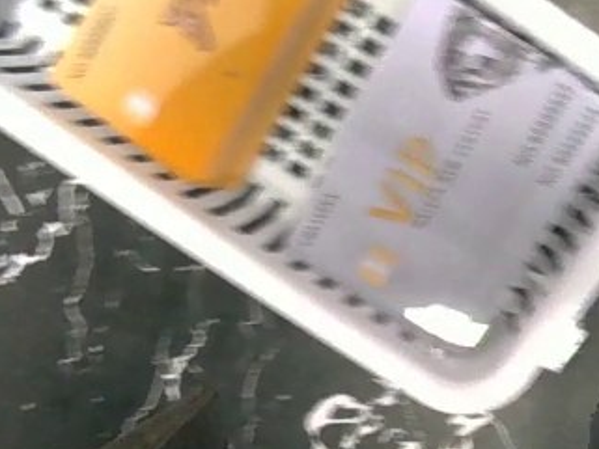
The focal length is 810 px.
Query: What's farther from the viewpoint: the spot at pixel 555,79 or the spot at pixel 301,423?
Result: It would be the spot at pixel 301,423.
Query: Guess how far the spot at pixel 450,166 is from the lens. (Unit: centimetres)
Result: About 22.9 centimetres.
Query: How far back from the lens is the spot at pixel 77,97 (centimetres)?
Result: Approximately 25.8 centimetres.
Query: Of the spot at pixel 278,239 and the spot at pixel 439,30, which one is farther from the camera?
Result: That would be the spot at pixel 278,239.
